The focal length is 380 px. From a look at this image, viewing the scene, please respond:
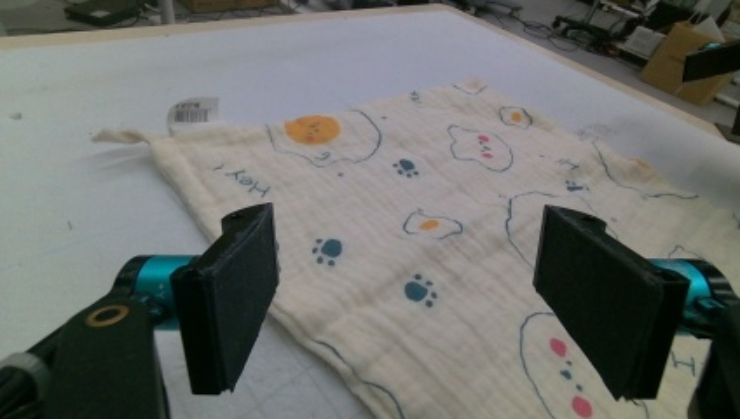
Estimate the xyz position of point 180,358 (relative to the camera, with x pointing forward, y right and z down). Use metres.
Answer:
(0.135, -0.068, 0.054)

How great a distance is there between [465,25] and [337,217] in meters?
0.431

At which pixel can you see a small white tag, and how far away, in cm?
(192, 110), 24.7 cm

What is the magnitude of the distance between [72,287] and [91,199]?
0.052 metres

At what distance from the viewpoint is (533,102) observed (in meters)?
0.367

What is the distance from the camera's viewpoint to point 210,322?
0.064 meters

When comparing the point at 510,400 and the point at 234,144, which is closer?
the point at 510,400

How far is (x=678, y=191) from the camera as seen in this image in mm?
293

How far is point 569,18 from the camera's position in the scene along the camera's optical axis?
3.167 metres

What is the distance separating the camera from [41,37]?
0.289 metres

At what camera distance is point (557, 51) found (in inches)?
108.24

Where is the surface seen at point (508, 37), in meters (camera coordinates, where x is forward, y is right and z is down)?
(0.515, 0.189, -0.235)

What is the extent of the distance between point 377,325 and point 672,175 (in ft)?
0.975

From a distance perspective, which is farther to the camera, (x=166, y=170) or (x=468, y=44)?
(x=468, y=44)

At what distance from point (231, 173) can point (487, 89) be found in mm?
264

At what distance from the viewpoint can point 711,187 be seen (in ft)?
1.003

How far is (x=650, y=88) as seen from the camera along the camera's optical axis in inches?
100.09
